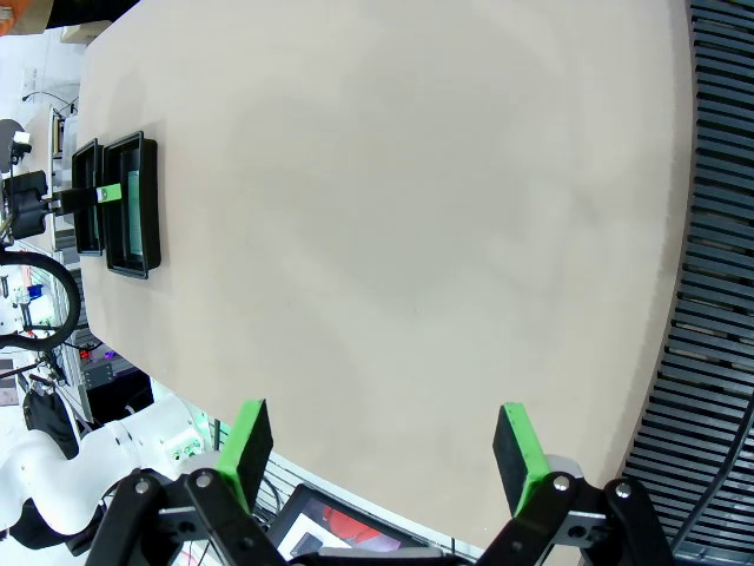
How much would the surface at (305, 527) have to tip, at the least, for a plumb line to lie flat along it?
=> ~28°
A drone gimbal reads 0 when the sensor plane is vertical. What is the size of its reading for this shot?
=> ~55°
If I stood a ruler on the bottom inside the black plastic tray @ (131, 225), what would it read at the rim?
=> ~27mm
